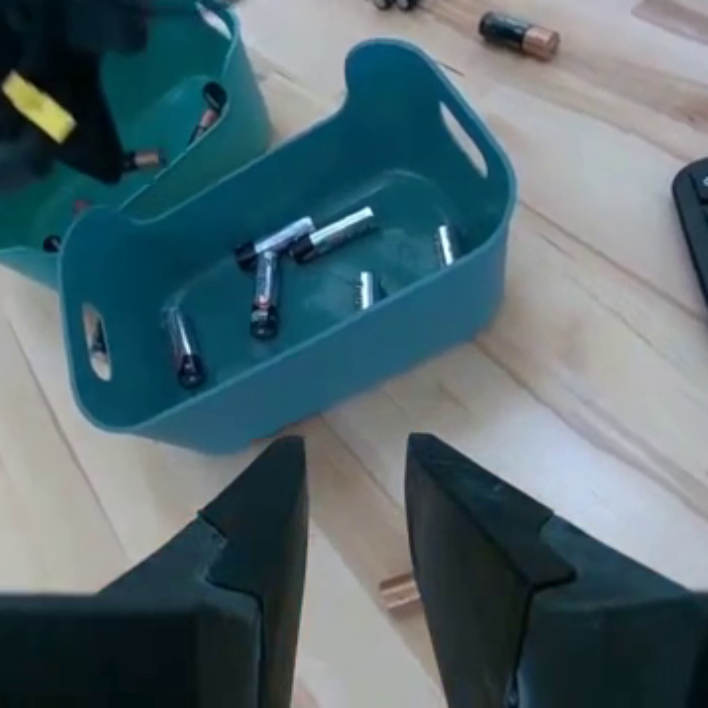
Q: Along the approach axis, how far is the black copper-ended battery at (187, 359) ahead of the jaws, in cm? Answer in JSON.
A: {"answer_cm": 23.1}
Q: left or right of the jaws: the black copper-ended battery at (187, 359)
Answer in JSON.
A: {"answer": "left"}
